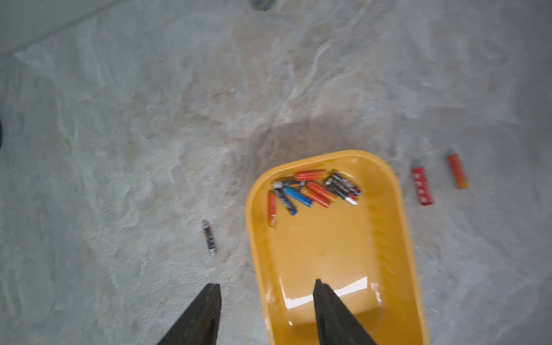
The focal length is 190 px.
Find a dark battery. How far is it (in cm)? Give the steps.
Location: (208, 233)
Opposite edges: (204, 220), (214, 254)
Size in the image = sqrt((214 - 204)^2 + (254 - 220)^2) = 35 px
Actual size: about 4.8 cm
Distance = focal length * actual size / size in the image = 190 * 4.8 / 35 = 26.1 cm
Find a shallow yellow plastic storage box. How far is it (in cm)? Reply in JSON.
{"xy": [346, 245], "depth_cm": 26.1}
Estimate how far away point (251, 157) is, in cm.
27.0
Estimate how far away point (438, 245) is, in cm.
25.6
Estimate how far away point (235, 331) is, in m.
0.279
